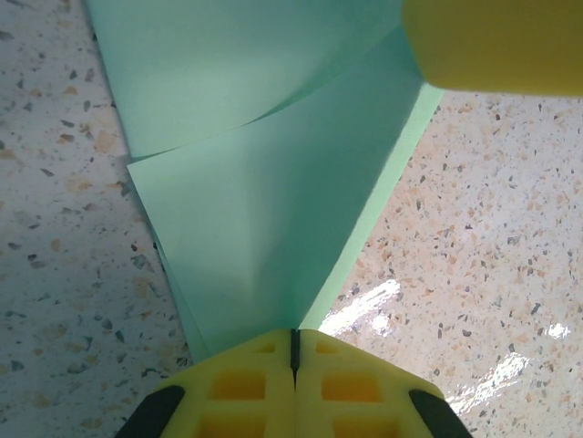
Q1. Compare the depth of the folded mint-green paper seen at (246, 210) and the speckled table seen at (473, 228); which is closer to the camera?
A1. folded mint-green paper

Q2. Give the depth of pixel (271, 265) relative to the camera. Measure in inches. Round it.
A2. 4

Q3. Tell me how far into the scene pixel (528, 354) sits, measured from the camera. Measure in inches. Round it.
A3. 5

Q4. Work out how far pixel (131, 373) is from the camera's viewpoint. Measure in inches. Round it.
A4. 3

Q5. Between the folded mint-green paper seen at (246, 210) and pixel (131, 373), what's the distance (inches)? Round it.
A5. 2

